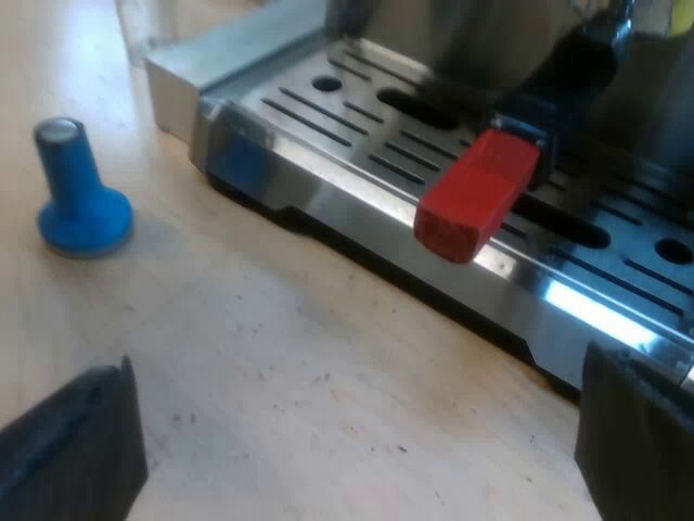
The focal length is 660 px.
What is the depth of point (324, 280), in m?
0.374
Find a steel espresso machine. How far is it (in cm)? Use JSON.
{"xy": [358, 207], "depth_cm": 34.8}
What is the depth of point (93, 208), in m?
0.363
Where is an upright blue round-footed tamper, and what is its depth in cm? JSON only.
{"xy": [79, 195], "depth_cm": 35.5}
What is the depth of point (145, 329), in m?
0.343
